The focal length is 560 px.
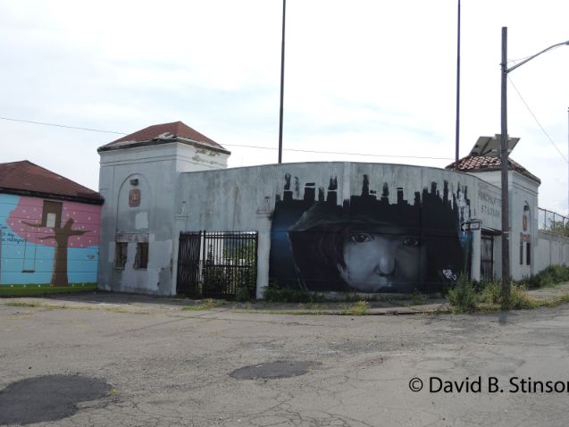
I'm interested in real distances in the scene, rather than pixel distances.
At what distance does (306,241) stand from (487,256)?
31.8 feet

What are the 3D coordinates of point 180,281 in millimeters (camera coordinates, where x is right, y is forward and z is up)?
(-3802, 20962, -2513)

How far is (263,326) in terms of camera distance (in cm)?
1330

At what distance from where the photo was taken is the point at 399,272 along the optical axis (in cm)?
1843

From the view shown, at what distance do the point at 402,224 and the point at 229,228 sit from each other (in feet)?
19.9

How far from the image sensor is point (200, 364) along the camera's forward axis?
8896 millimetres

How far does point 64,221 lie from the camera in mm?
22863

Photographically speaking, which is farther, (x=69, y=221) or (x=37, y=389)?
(x=69, y=221)

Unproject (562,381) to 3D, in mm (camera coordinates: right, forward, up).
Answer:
(3543, 7082, -2148)

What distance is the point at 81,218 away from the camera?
2334 cm

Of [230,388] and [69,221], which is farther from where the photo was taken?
[69,221]

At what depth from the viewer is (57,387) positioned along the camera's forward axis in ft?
24.4

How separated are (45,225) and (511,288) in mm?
17084

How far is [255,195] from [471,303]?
26.4 feet

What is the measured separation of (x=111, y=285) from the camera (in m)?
23.4

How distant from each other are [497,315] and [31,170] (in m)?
18.9

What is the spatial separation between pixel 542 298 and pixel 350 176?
7613 mm

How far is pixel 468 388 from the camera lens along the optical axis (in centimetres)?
691

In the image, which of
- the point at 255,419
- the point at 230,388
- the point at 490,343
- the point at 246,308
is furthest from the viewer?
the point at 246,308

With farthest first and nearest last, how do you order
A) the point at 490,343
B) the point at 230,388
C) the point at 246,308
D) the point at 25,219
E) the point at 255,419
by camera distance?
the point at 25,219 → the point at 246,308 → the point at 490,343 → the point at 230,388 → the point at 255,419

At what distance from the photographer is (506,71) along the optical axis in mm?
16011

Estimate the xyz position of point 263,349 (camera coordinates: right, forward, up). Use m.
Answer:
(-0.37, 10.01, -2.40)

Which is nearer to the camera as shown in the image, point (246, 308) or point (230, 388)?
point (230, 388)
